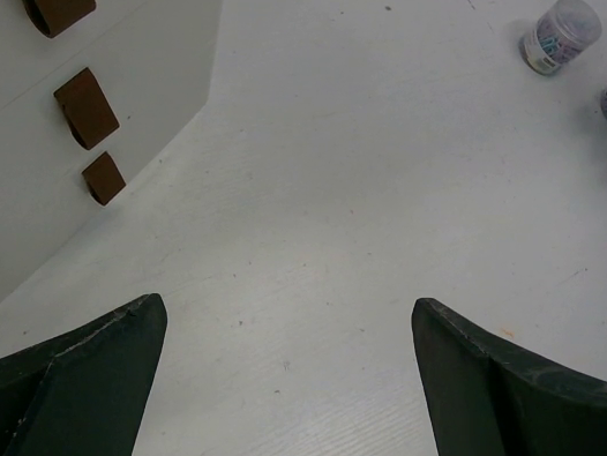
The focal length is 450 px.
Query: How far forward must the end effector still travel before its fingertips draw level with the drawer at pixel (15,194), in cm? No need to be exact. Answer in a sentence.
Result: Along the tool axis, the drawer at pixel (15,194) sits beyond the tool tip by 8 centimeters.
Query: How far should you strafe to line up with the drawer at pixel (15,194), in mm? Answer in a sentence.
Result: Lining my fingers up with the drawer at pixel (15,194) takes a sideways move of 136 millimeters left.
